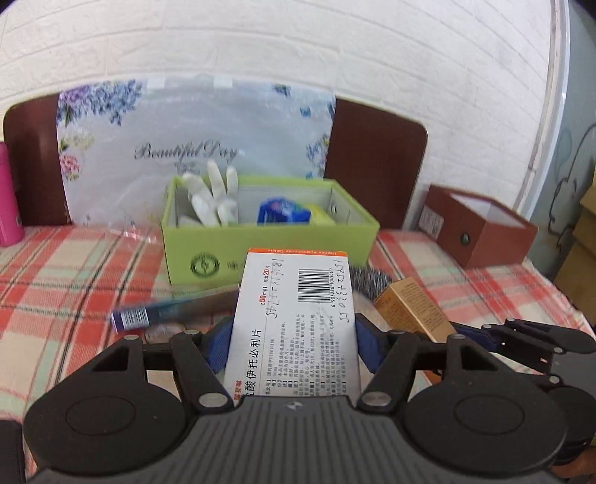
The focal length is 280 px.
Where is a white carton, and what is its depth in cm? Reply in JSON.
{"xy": [292, 345], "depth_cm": 12.9}
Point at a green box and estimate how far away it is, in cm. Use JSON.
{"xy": [205, 257], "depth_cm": 31.2}
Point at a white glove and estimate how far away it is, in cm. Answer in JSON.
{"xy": [218, 207], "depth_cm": 41.6}
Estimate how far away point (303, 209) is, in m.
0.382
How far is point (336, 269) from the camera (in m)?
0.165
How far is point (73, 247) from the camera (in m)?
0.344
